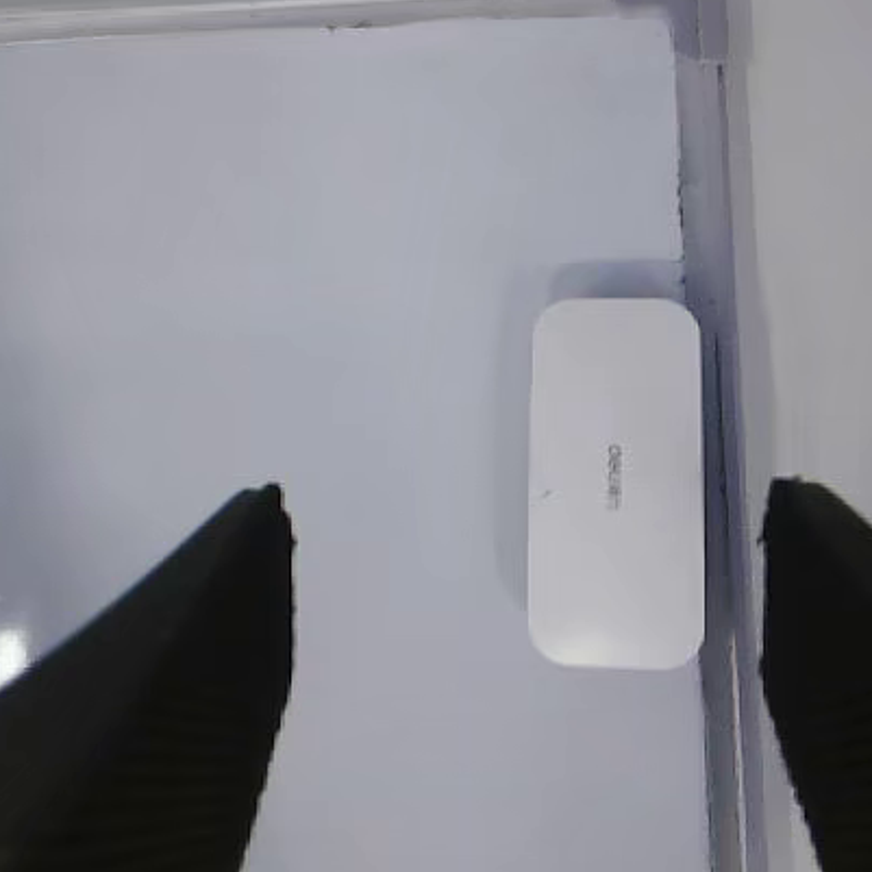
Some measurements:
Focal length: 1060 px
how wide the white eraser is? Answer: 6.1 centimetres.
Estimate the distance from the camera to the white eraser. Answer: 38.7 centimetres.
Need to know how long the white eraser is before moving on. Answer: 13.0 centimetres.
